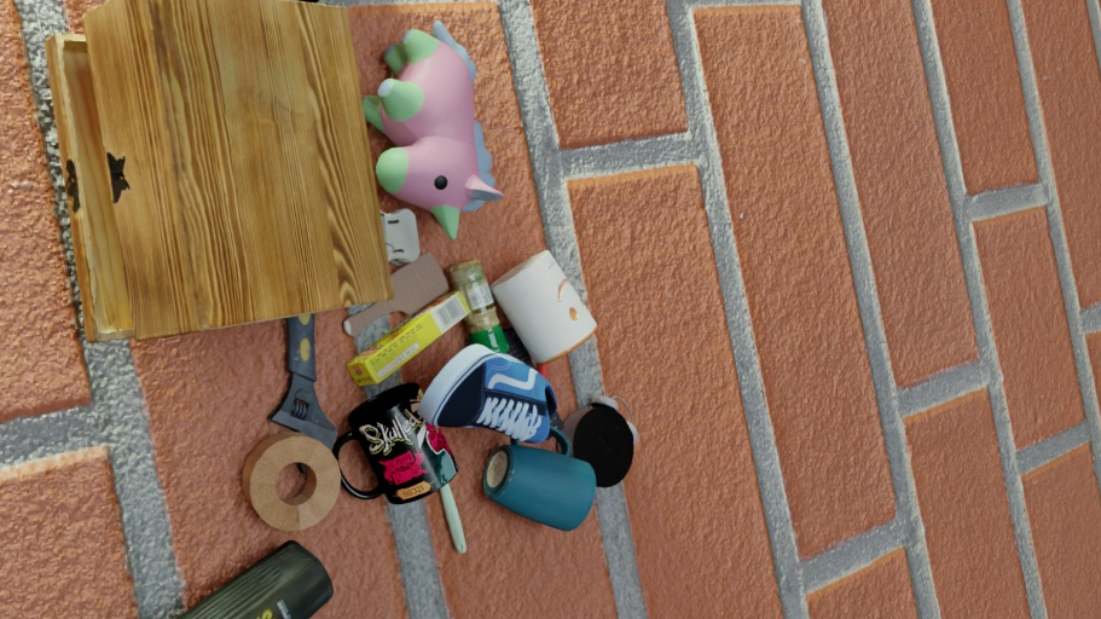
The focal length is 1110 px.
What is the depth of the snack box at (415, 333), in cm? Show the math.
Edges: (353, 379), (465, 300)
Actual size across the line of sight ≈ 14.7 cm
Size in the image = sqrt((465 - 353)^2 + (379 - 300)^2) = 137 px
Depth = focal length * actual size / size in the image = 1110 * 14.7 / 137 = 119.1 cm
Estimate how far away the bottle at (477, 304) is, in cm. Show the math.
Edges: (468, 260), (498, 352)
Actual size across the line of sight ≈ 10.8 cm
Size in the image = sqrt((498 - 468)^2 + (352 - 260)^2) = 97 px
Depth = focal length * actual size / size in the image = 1110 * 10.8 / 97 = 123.6 cm
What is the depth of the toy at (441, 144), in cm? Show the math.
Edges: (408, 29), (453, 239)
Actual size across the line of sight ≈ 23.2 cm
Size in the image = sqrt((453 - 408)^2 + (239 - 29)^2) = 215 px
Depth = focal length * actual size / size in the image = 1110 * 23.2 / 215 = 119.8 cm
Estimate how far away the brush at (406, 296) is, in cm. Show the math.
Edges: (344, 331), (441, 268)
Actual size across the line of sight ≈ 12.5 cm
Size in the image = sqrt((441 - 344)^2 + (331 - 268)^2) = 116 px
Depth = focal length * actual size / size in the image = 1110 * 12.5 / 116 = 119.6 cm
